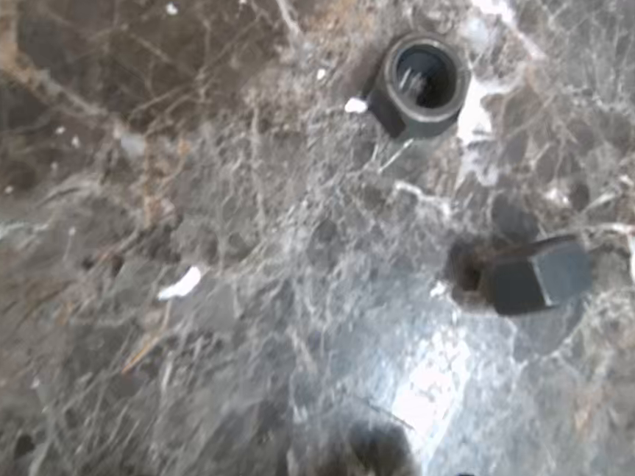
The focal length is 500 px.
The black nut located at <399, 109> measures 0.8 inches across.
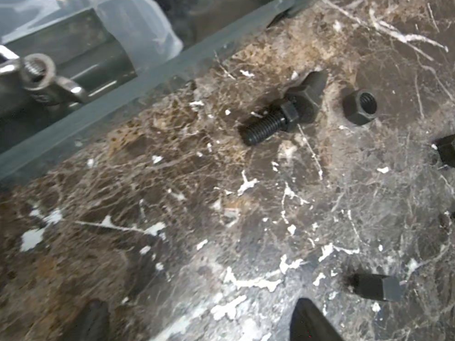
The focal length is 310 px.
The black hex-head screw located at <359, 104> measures 1.0 inches across.
